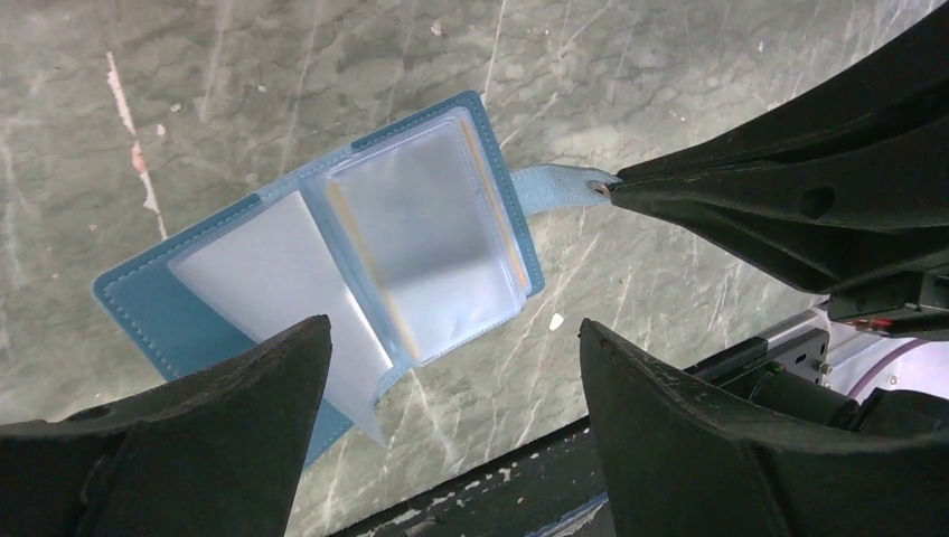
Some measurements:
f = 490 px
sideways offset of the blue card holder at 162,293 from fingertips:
left: 10.3 cm
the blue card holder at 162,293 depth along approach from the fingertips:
1.9 cm
